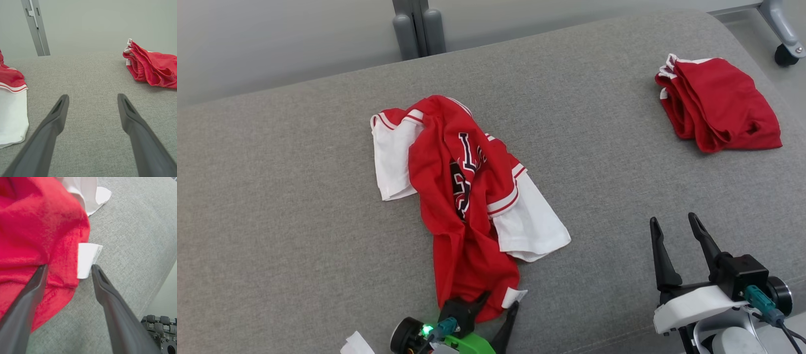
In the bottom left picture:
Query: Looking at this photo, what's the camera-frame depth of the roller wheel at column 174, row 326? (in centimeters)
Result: The camera is 35.2 cm from the roller wheel at column 174, row 326.
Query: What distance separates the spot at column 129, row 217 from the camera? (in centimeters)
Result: Close to 17.5 cm.
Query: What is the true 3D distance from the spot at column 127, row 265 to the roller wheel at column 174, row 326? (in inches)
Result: Close to 12.6 in.
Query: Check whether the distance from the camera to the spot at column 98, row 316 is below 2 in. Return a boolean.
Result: False
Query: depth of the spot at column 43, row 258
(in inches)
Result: The spot at column 43, row 258 sits about 3.7 in away.
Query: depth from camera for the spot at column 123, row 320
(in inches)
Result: Close to 2.7 in.
